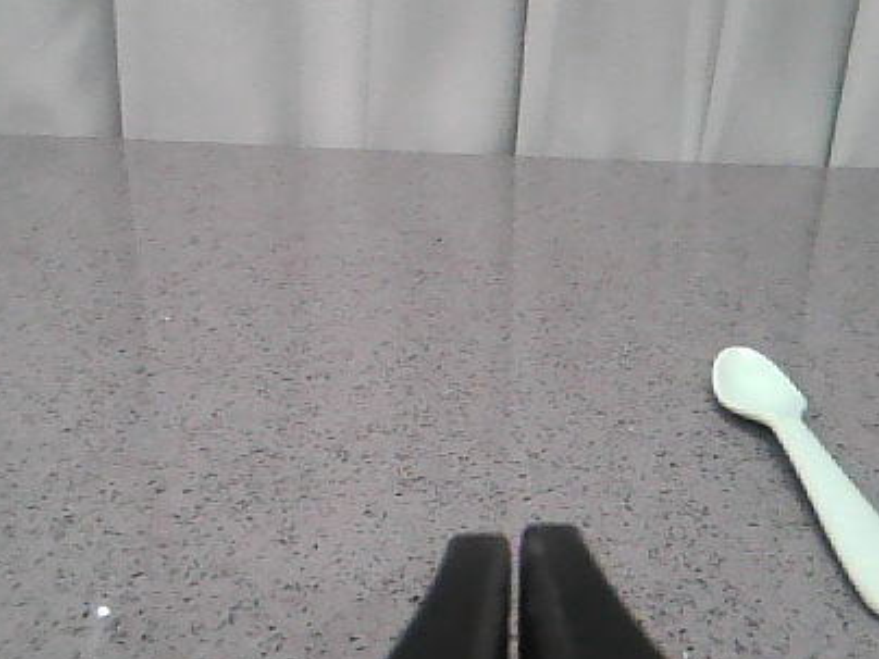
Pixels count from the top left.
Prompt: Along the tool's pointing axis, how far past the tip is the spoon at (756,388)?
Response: 26.9 cm

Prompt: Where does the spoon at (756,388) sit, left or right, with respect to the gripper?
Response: Right

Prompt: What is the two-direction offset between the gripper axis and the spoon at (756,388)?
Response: Right 9.8 cm; down 9.8 cm

